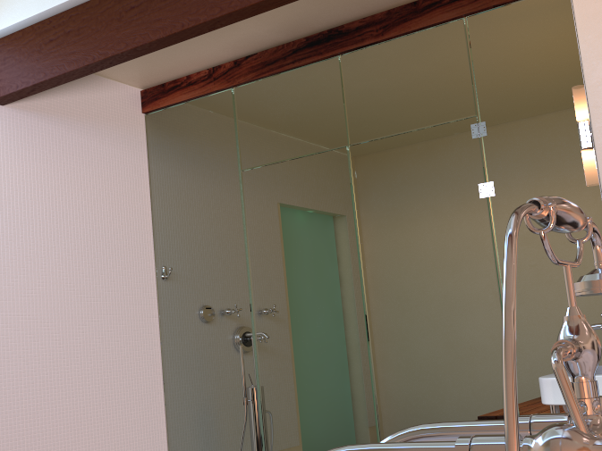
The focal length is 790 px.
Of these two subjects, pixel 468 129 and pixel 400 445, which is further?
pixel 468 129

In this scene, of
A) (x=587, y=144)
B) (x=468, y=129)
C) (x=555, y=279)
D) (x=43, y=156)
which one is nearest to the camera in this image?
(x=587, y=144)

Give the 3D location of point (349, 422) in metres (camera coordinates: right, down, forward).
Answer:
(0.23, 0.96, 3.79)

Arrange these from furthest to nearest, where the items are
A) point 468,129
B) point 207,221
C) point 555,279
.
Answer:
point 207,221 → point 468,129 → point 555,279

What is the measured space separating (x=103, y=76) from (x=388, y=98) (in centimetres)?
171

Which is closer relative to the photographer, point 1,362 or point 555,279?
point 555,279

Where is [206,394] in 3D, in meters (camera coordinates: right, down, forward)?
(-0.51, 0.92, 4.31)

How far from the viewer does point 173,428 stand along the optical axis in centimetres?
442

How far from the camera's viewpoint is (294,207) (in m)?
4.08

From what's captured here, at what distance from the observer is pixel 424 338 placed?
360cm

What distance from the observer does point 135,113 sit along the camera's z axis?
4727 millimetres

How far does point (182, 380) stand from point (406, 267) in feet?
4.94

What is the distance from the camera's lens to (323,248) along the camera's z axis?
396 cm

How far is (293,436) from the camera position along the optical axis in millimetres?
3965

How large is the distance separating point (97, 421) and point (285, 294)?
1158 millimetres

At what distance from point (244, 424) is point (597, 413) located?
143 inches

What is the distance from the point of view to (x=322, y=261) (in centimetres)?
395

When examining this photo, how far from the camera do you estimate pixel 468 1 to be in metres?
3.66

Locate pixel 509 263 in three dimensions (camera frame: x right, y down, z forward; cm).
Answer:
(16, 3, 58)

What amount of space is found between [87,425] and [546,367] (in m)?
2.28

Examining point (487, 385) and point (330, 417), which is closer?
point (487, 385)

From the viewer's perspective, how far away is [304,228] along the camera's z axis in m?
4.03

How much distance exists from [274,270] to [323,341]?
1.55 feet
